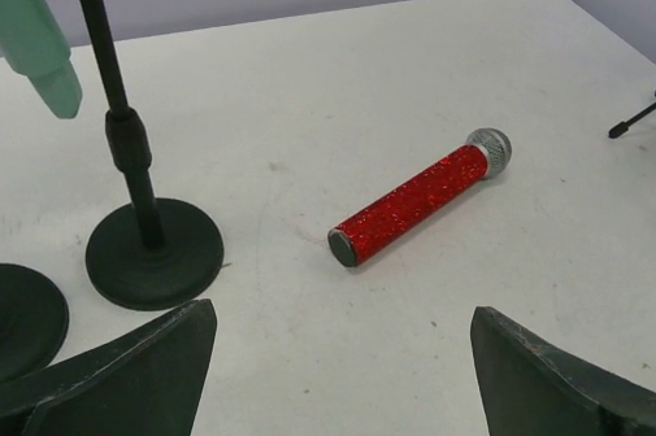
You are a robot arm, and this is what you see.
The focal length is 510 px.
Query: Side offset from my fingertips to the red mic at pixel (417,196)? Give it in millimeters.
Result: right 57 millimeters
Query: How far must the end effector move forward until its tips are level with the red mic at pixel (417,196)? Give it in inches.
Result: 10.3 inches
